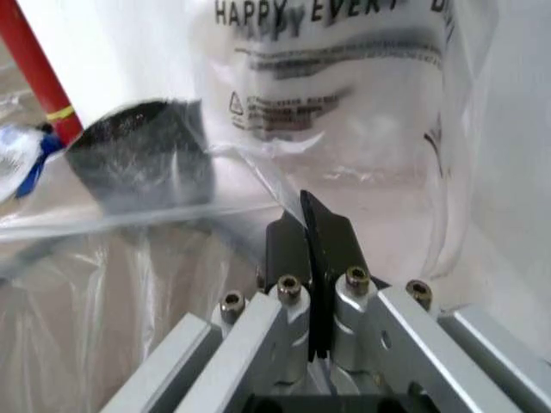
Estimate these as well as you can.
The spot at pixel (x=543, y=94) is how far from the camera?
18.2 cm.

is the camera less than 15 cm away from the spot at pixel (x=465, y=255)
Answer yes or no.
No.

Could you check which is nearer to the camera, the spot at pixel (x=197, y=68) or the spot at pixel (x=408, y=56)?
The spot at pixel (x=408, y=56).

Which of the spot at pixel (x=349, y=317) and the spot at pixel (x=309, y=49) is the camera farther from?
The spot at pixel (x=309, y=49).

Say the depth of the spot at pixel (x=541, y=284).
24.1 cm.

